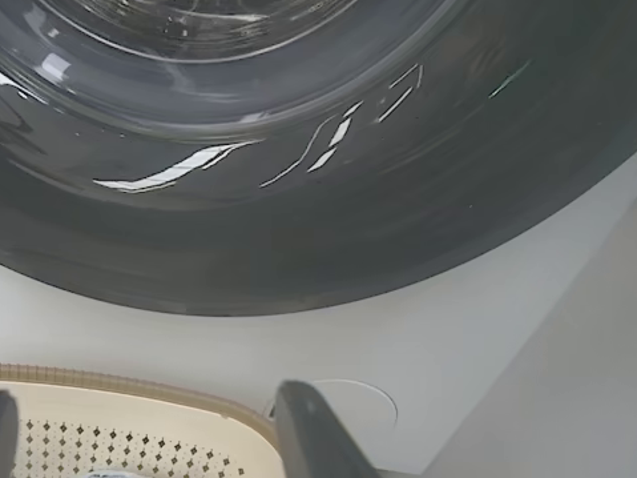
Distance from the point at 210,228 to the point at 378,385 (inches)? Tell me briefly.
Roughly 8.7 inches in a straight line.

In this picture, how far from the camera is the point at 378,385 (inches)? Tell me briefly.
Estimated at 20.4 inches.

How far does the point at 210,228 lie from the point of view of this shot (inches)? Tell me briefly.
Approximately 14.4 inches.

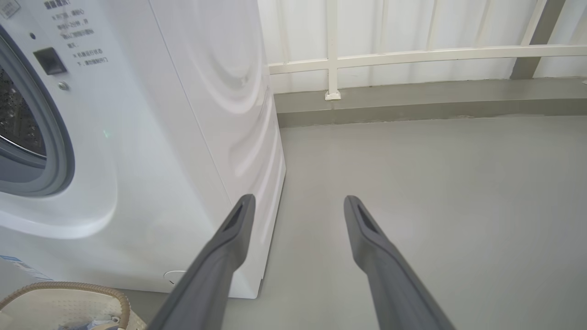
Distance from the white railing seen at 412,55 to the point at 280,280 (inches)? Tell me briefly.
Roughly 36.7 inches in a straight line.

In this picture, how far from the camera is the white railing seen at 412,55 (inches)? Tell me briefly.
Estimated at 34.5 inches.

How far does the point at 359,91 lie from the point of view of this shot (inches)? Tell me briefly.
Approximately 41.0 inches.

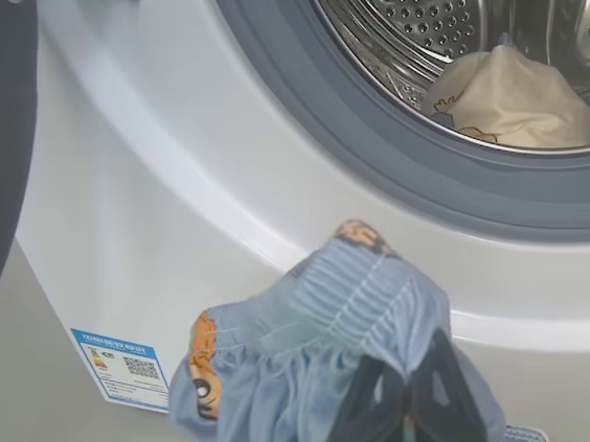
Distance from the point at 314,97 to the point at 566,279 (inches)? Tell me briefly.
Roughly 7.1 inches in a straight line.

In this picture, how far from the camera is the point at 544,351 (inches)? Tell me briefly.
Estimated at 12.0 inches.

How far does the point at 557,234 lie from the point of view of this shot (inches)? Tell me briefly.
Approximately 10.6 inches.

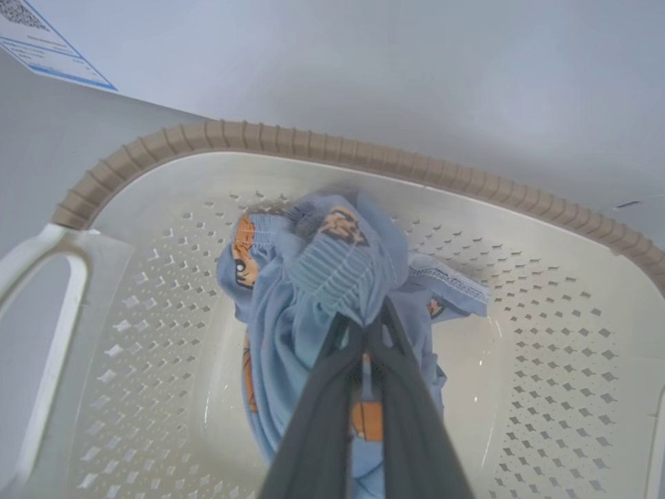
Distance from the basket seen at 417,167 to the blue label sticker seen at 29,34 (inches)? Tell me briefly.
Roughly 9.5 inches in a straight line.

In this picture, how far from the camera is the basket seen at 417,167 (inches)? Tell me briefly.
Estimated at 5.4 inches.

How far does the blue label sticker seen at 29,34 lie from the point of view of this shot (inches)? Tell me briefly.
Approximately 8.2 inches.

